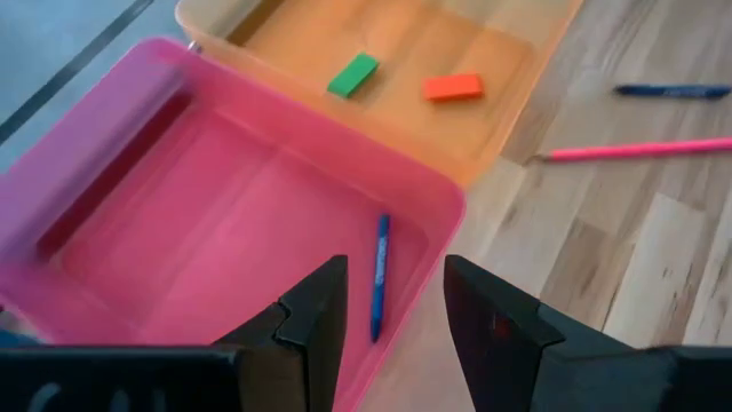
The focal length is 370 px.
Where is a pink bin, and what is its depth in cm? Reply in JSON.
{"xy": [195, 189], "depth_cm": 28.8}
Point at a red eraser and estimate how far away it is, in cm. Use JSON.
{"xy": [459, 86], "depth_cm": 29.9}
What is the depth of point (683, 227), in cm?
25.9
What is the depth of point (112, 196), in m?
0.288
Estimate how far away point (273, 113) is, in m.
0.265
